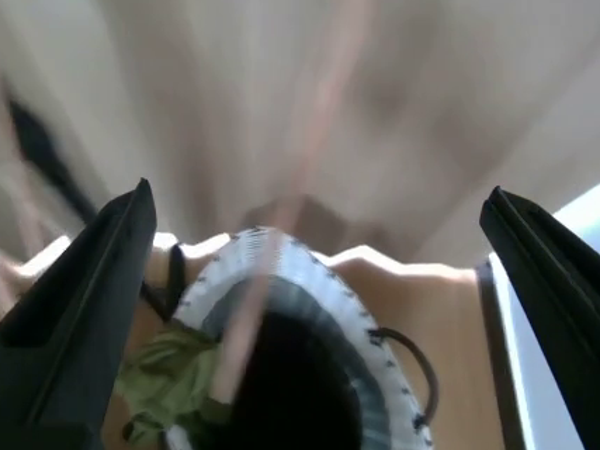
Operator: For this image, determine the depth of point column 45, row 83. (in centimeters)
Robot: Point column 45, row 83 sits about 58.2 centimetres away.
Operator: Judging by depth only, is point column 554, row 298 nearer to the viewer than point column 186, row 155?
Robot: Yes.
Operator: How far does the camera sit from point column 599, row 26 (centimeters)?
Robot: It's about 52.9 centimetres away.
Operator: What distance is there between point column 599, row 26 and point column 45, row 83 (centimeters)?
Robot: Around 68.1 centimetres, point to point.
Operator: Could you check which is nearer to the camera, point column 308, row 92 or point column 187, row 256?
Robot: Should be point column 308, row 92.
Operator: Is point column 427, row 311 at less than 90 centimetres from the camera?
Robot: No.
Operator: Can you measure point column 308, row 92 to point column 187, row 256 (centimeters)?
Robot: The distance is about 61.8 centimetres.
